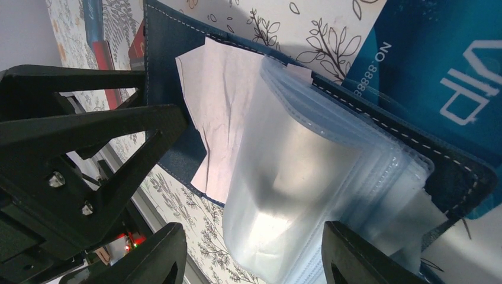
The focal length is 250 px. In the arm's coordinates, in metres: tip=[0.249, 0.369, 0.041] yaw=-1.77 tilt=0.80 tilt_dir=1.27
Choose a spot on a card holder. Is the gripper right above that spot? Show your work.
Card holder: pixel (460, 183)
Spot straight below the gripper: (276, 221)
Gap right in the image ~ 0.050 m
Gap up in the image ~ 0.030 m
Image right, in the arm's axes = (cos(yaw), sin(yaw)) = (cos(-1.77), sin(-1.77)) = (-0.198, -0.980)
Image up, in the arm's axes = (-sin(yaw), cos(yaw)) = (0.980, -0.198)
Move = gap right * image right + gap up * image up = 0.050 * (-0.198, -0.980) + 0.030 * (0.980, -0.198) = (0.019, -0.055) m
Target = tip + move = (0.249, 0.369) + (0.019, -0.055) = (0.268, 0.314) m
Distance to move = sqrt(0.019**2 + (-0.055)**2) = 0.058 m
Lined up (within 0.02 m)? 0.058 >= 0.02, so no
